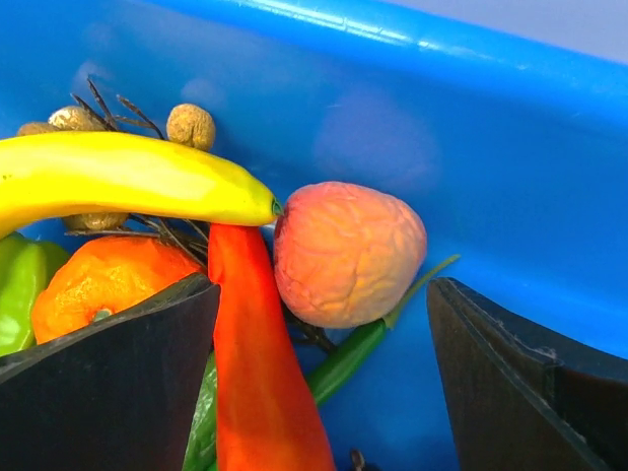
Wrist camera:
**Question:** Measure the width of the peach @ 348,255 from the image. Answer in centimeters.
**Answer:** around 6.2 centimeters

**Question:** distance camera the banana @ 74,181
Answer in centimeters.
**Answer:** around 16.1 centimeters

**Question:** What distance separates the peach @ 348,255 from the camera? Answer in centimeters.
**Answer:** around 16.3 centimeters

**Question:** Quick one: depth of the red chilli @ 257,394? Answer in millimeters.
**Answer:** around 158 millimeters

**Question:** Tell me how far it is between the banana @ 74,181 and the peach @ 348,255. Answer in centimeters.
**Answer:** around 10.5 centimeters

